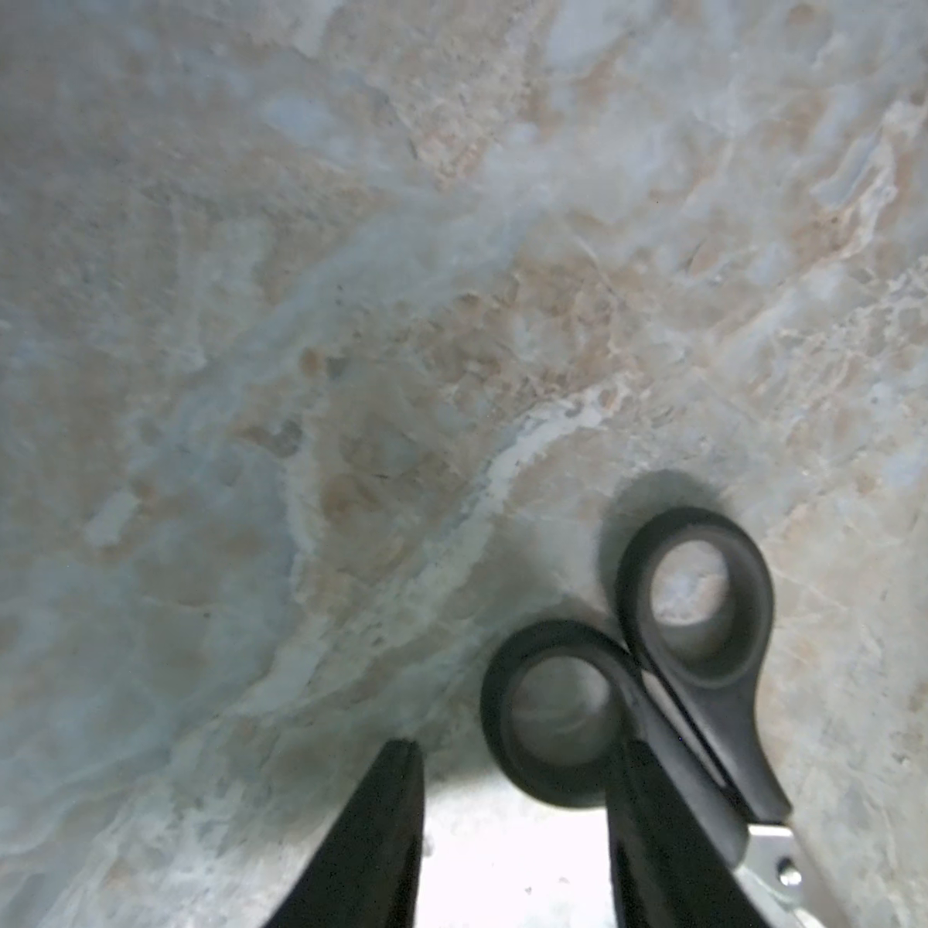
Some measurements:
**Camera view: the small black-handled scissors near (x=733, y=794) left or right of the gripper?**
right

